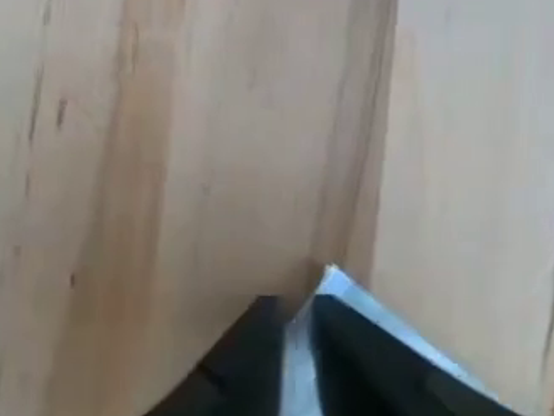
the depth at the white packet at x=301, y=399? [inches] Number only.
3.8

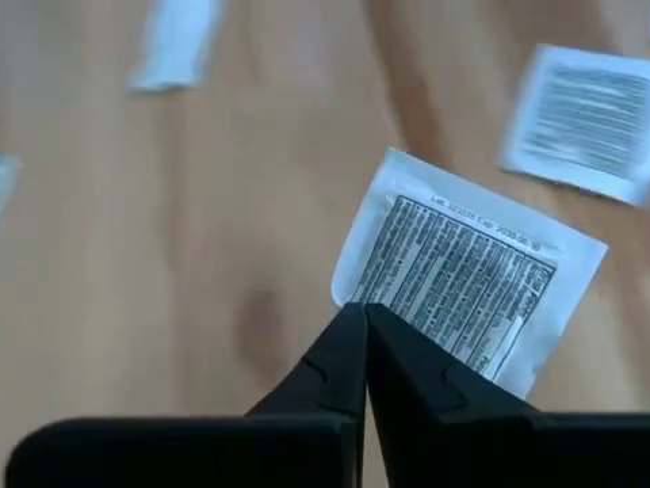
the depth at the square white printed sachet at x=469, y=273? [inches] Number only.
4.1

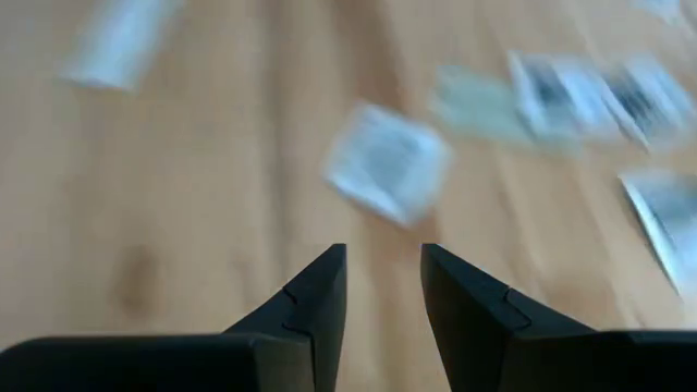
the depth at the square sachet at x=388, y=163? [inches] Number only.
7.9

